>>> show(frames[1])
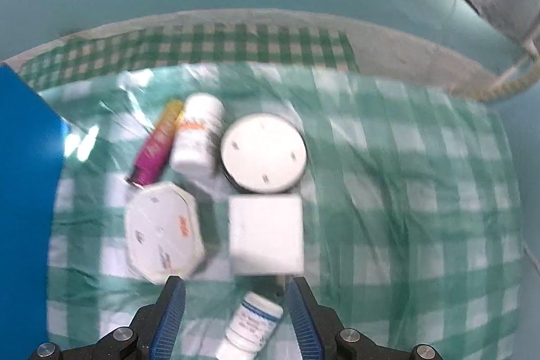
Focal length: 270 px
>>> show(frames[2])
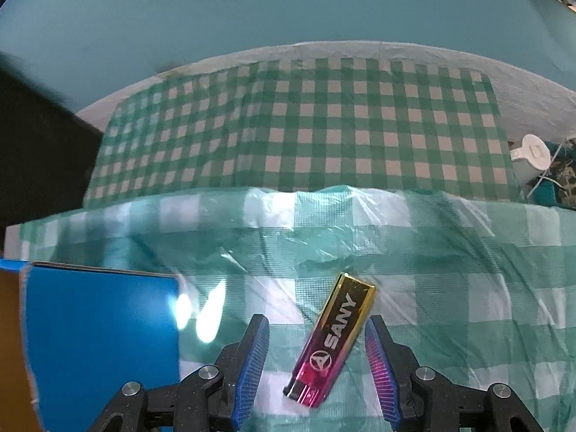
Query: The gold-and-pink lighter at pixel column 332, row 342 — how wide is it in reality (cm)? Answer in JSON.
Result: {"value_cm": 2.2}
